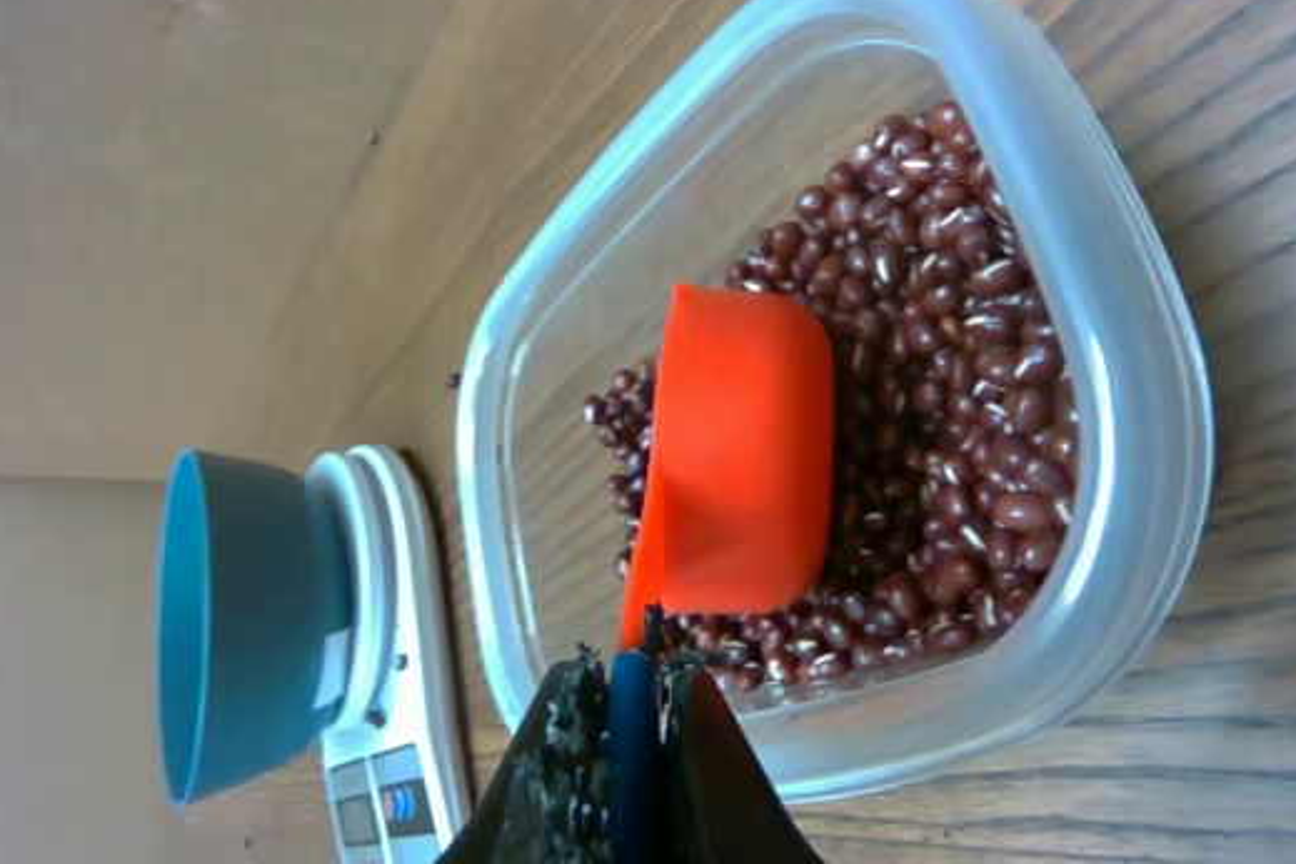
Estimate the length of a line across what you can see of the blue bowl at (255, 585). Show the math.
Physical size ≈ 14.0 cm
Edge pixels: (254, 463), (254, 775)
Apparent size = 775 - 463 = 312 px
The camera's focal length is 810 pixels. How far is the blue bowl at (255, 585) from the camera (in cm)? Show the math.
Depth = focal length × physical size / apparent size = 810 × 14.0 / 312 = 36.3 cm
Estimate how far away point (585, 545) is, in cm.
29.5
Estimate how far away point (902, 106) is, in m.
0.139
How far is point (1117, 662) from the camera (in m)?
0.086
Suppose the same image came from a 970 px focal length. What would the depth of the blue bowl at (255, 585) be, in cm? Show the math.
Depth = focal length × physical size / apparent size = 970 × 14.0 / 312 = 43.5 cm
